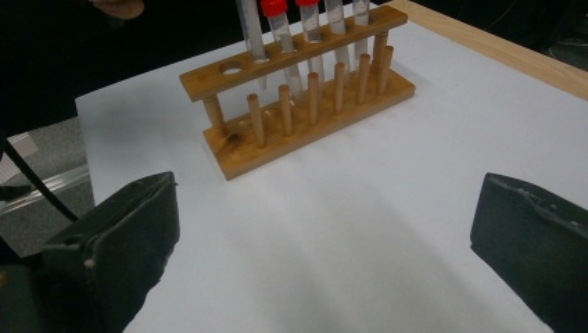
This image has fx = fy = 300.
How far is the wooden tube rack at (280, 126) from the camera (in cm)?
30.0
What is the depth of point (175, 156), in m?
0.32
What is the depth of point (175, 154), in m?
0.32
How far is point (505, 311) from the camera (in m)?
0.20
